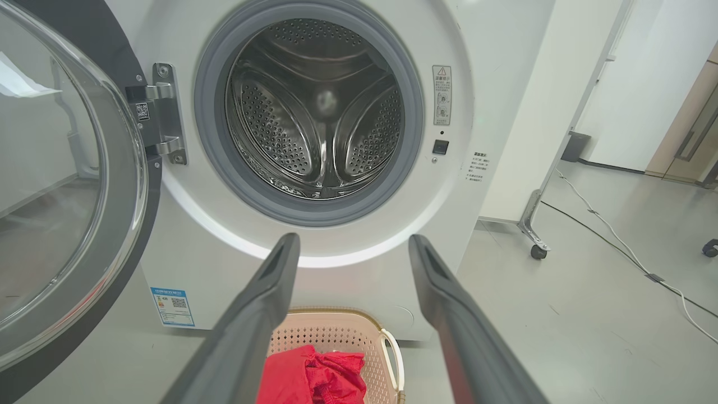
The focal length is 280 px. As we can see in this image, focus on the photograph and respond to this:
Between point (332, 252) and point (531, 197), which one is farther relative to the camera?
point (531, 197)

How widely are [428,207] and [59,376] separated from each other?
654 millimetres

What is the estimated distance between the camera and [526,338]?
2.183 feet

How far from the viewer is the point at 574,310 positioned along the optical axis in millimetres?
779

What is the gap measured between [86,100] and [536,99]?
1.114m

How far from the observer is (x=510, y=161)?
1007mm

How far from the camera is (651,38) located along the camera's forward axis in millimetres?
1804

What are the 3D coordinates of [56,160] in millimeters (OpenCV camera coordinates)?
(-270, -49, 232)

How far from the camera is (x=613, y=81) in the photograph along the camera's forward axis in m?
1.966

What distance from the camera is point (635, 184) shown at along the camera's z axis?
204.4 cm

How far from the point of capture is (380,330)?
1.484 ft

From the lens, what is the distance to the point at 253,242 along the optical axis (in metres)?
0.465

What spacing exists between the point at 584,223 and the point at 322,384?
4.773 ft

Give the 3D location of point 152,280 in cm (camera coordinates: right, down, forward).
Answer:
(-37.9, 12.0, 49.4)

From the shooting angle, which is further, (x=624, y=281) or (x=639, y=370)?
(x=624, y=281)

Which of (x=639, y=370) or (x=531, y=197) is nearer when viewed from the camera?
(x=639, y=370)

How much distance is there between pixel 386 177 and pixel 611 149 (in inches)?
107.63

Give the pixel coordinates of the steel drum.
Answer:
[317, 113]
